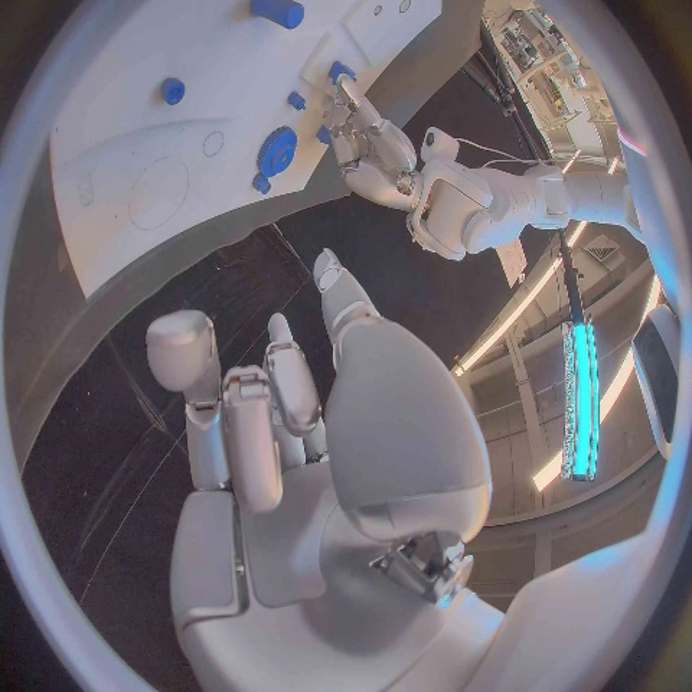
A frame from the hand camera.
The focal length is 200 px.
If you measured straight from the spot at x=499, y=371 to the spot at x=215, y=320 with a ruler, what would you get? Give it in meters. Leave out the unit.
Answer:
3.131
If you measured straight from the spot at x=186, y=477 to the spot at x=312, y=201 with a ruler, what would you get? Give it in meters. Leave out the unit.
Answer:
0.808
If you measured straight from the spot at x=486, y=255 to the spot at x=198, y=247 with a ruler, what would you get? Give it in meters. Leave out the unit.
Answer:
1.316
depth from camera for the spot at x=486, y=255
Give it in meters. Leave out the unit.
Answer:
0.912
Compute the depth difference, the spot at x=499, y=371 minus the spot at x=198, y=247. Give it in meters. Leave out the unit.
Answer:
1.949
how far away is the spot at x=180, y=436 from the camera in this shot
Give it in meters. Leave out the unit.
Answer:
0.503
